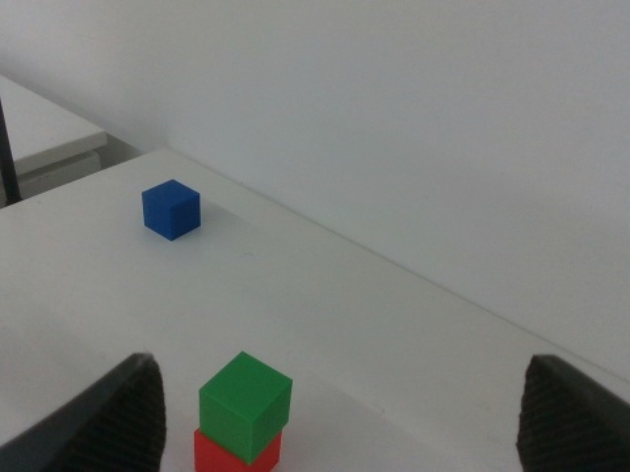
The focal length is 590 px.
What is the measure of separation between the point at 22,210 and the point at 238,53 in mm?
351

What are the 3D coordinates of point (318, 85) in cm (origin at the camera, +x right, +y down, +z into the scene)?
(0.4, -18.5, 73.0)

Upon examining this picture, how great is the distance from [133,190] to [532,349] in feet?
1.856

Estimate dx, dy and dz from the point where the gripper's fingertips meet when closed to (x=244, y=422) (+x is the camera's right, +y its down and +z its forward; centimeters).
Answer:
(-5.7, 10.2, 30.6)

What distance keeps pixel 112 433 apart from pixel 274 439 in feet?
1.377

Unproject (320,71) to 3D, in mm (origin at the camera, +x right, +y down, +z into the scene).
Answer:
(7, -199, 718)

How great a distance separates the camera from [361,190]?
75.7 cm

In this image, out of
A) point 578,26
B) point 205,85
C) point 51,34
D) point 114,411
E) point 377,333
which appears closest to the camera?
point 114,411

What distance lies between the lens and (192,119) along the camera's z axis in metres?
0.921

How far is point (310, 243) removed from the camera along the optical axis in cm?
78.2

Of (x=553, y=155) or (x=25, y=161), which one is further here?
(x=25, y=161)

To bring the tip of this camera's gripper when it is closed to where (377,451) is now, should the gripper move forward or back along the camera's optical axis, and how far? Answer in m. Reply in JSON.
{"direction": "forward", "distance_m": 0.418}

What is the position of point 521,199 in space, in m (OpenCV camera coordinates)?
(0.218, -0.038, 0.627)

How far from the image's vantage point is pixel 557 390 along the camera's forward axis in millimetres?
105

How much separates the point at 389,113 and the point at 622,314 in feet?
1.077

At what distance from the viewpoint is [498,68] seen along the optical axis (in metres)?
0.584

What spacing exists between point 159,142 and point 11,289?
1.356ft

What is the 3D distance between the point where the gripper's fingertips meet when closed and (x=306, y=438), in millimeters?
448

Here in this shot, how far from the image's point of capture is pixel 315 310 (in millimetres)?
673

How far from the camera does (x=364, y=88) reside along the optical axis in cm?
69.0

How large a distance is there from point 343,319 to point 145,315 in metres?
0.217

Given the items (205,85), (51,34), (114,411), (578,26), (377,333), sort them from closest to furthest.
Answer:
(114,411) → (578,26) → (377,333) → (205,85) → (51,34)

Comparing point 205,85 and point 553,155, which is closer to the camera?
point 553,155

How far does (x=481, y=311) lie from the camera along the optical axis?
2.315 ft

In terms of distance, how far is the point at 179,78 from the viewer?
895mm

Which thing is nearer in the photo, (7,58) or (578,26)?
(578,26)

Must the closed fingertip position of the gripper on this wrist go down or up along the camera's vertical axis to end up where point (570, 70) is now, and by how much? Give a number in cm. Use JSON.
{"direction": "up", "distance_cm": 18.3}
